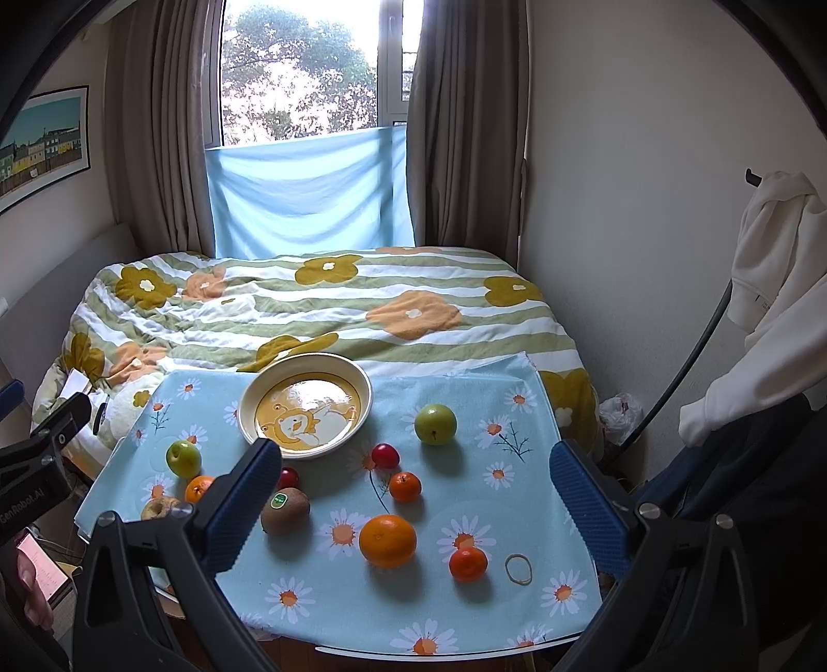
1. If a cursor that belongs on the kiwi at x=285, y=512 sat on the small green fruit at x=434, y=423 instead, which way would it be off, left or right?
Right.
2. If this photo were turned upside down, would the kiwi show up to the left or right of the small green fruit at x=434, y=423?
Right.
